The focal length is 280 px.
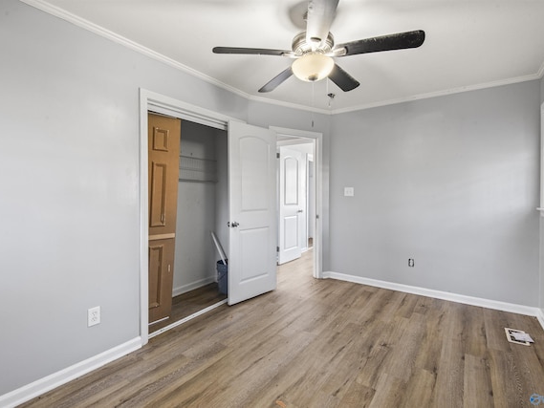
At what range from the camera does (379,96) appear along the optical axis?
11.6 ft

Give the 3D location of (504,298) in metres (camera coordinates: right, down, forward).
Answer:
(2.47, 1.01, 3.11)

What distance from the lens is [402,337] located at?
249 centimetres

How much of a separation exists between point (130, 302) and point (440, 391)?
226cm

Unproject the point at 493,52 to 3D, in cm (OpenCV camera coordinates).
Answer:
(186, -128, 245)

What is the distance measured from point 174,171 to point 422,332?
2736 millimetres

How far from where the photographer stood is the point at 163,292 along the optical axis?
275 cm

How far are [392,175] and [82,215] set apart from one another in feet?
11.2

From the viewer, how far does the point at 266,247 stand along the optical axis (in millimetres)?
3470

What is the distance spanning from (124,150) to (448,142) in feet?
11.2

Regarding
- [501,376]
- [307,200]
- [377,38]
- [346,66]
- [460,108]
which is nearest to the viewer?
[377,38]

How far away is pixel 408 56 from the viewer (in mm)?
2499

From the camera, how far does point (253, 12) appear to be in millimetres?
1865

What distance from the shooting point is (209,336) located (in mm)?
2452

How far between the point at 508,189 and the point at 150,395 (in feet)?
12.3

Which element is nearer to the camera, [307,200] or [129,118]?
[129,118]

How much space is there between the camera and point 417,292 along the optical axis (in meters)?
3.56

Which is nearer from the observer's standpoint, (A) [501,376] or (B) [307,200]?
(A) [501,376]

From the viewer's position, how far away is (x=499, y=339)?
248 cm

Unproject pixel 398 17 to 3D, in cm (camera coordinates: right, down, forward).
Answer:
(84, -124, 192)

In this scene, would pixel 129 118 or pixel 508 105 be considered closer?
pixel 129 118

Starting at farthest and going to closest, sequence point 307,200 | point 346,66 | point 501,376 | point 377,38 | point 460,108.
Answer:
1. point 307,200
2. point 460,108
3. point 346,66
4. point 501,376
5. point 377,38

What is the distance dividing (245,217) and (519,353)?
2.62 metres
